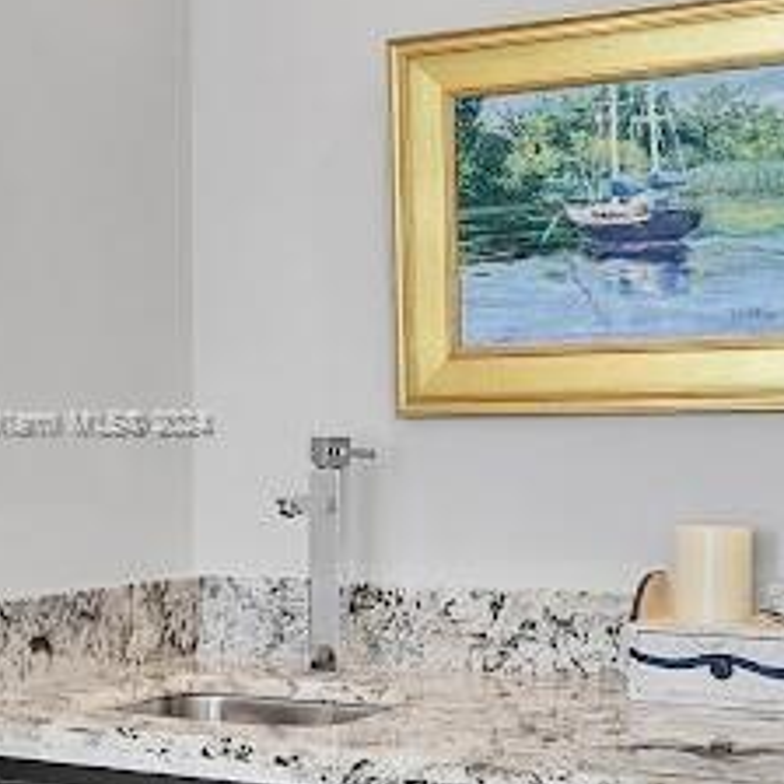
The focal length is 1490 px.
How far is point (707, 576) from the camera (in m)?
1.956
